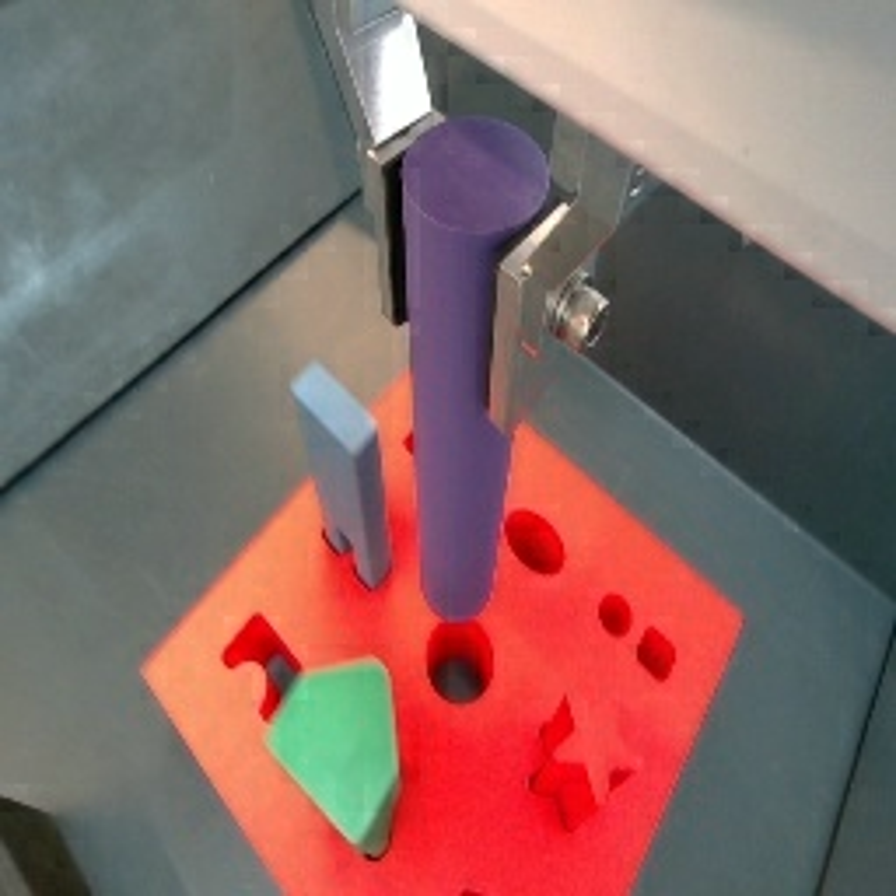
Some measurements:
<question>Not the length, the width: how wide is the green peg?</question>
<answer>It's about 3.8 cm across.</answer>
